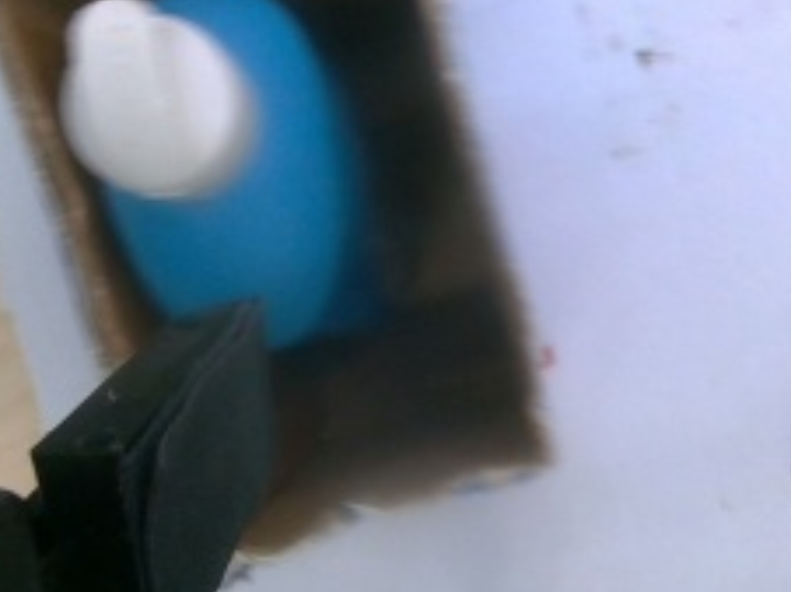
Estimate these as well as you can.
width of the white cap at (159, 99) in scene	33 mm
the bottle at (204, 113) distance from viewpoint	139 mm
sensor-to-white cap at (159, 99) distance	135 mm
